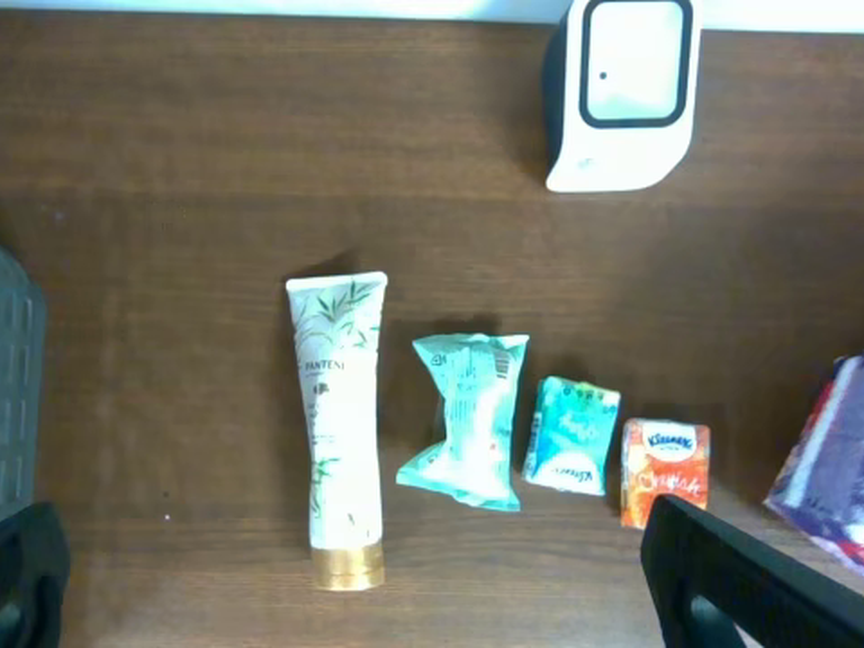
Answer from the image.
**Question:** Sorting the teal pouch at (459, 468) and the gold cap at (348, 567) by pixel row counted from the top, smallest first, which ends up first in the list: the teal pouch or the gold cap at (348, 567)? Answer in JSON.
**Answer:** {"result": "the teal pouch"}

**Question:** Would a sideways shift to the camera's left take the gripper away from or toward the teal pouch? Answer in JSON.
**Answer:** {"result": "away from"}

